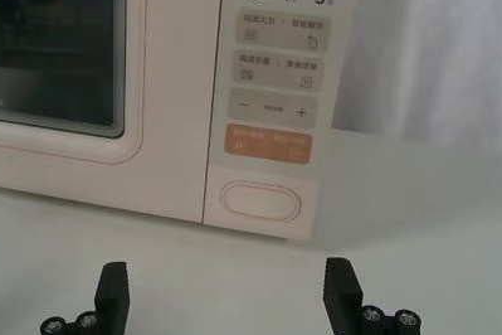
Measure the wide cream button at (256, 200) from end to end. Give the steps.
Real size ~ 5.8 cm
Edge pixels: (220, 195), (300, 207)
Size in pixels = sqrt((300 - 220)**2 + (207 - 195)**2) = 81 px
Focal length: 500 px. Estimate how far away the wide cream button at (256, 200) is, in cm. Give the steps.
Depth = focal length * real size / size in pixels = 500 * 5.8 / 81 = 35.8 cm
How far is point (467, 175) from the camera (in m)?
0.510
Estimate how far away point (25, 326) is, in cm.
29.1
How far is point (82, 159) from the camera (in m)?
0.374
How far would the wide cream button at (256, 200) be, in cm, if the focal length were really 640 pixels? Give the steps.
Depth = focal length * real size / size in pixels = 640 * 5.8 / 81 = 45.8 cm
